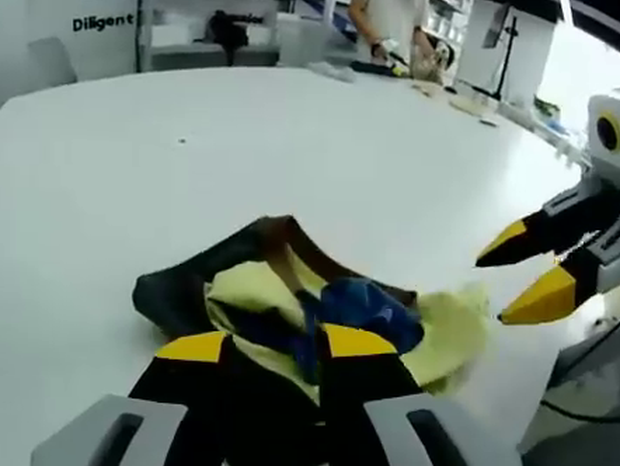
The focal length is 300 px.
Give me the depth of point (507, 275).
approximately 0.327 metres
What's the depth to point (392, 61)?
approximately 1.379 metres
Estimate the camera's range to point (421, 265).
approximately 0.330 metres
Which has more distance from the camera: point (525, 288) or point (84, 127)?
point (84, 127)
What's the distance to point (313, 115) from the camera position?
approximately 0.748 metres
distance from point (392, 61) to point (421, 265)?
approximately 1.455 metres
